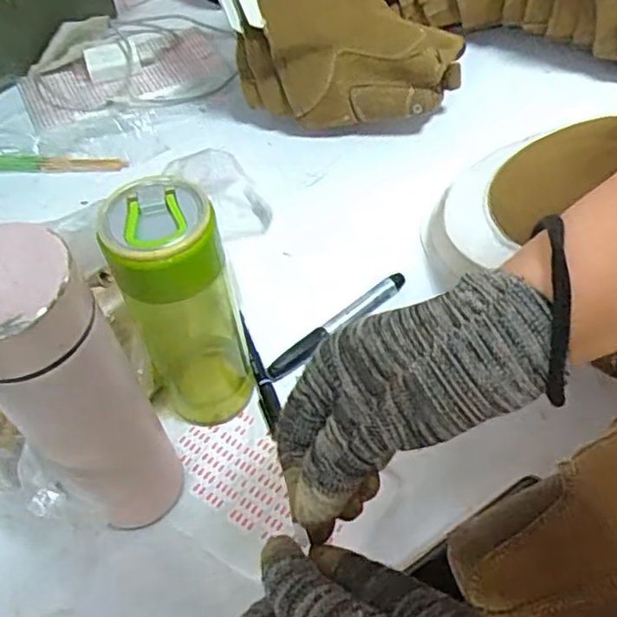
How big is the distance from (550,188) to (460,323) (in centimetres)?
26.8

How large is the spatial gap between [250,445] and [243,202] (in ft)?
0.580

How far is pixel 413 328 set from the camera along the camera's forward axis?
0.838 feet

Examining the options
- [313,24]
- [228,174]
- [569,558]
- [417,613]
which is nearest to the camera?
[417,613]

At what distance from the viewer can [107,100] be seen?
2.347 feet

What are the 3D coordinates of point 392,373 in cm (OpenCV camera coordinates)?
(3.2, 2.5, 24.7)

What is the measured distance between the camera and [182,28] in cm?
80.5

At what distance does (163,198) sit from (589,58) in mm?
560

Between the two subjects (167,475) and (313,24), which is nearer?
(167,475)

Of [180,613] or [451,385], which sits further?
[180,613]

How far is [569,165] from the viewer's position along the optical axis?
47.0cm

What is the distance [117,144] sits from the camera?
2.211 ft

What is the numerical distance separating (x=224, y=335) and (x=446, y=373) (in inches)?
10.59

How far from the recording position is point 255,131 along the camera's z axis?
2.289 ft

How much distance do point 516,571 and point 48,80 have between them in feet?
2.321

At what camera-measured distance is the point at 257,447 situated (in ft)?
1.522

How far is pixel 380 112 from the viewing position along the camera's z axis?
644 mm

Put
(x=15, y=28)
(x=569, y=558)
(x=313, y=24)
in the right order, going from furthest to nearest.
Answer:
(x=15, y=28), (x=313, y=24), (x=569, y=558)

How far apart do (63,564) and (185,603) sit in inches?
3.43

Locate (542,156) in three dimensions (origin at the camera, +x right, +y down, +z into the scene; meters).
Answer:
(0.181, -0.117, 0.501)

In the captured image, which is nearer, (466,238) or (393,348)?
(393,348)

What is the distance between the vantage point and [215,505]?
1.443 feet

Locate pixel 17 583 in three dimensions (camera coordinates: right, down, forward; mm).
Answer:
(-187, 177, 417)
